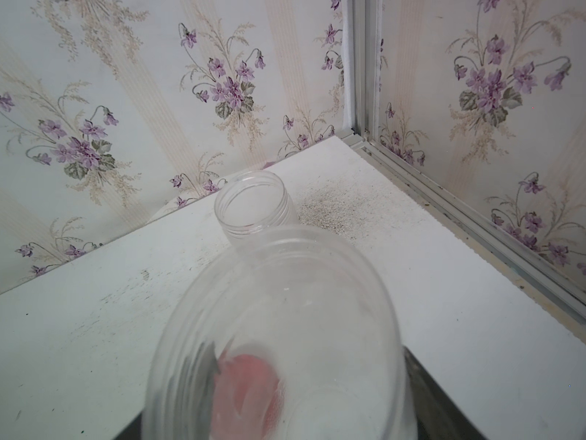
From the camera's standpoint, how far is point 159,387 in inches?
5.58

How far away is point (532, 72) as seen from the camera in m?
0.230

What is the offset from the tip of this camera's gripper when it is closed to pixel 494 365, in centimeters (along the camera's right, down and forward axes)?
(16.1, 6.1, 10.0)

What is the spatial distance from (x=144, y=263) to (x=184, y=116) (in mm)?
214

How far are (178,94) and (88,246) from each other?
286 millimetres

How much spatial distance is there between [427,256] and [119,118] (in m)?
0.442

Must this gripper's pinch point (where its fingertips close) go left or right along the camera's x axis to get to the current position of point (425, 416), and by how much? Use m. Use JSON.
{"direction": "right", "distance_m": 0.031}

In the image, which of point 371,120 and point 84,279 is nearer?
point 84,279

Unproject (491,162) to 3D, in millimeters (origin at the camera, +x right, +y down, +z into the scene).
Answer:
(255, -69, 304)

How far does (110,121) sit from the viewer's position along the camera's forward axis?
1.178 ft

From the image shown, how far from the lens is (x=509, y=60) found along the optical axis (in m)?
0.243

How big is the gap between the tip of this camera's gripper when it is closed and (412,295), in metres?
0.191

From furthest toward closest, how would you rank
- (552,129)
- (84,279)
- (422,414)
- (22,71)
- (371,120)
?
(371,120), (84,279), (22,71), (552,129), (422,414)

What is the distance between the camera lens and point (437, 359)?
0.679 ft

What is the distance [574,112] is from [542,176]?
0.066m

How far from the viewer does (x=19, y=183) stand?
0.356 metres

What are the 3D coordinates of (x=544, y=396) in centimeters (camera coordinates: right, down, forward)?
(19.0, 12.4, 17.7)

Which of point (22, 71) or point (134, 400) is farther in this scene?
point (22, 71)

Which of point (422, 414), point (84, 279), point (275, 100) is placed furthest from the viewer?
point (275, 100)

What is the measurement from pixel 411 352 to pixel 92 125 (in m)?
0.468

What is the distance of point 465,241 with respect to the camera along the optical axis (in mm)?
287

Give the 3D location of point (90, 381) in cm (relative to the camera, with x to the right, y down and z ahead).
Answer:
(-20.7, 15.4, 26.3)

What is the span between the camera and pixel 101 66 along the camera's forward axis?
323mm

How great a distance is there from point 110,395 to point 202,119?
35.0 centimetres

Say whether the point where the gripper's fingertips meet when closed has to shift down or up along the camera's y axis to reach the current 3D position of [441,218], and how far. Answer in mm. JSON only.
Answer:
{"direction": "up", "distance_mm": 52}

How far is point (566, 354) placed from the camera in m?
0.190

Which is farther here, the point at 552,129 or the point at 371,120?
the point at 371,120
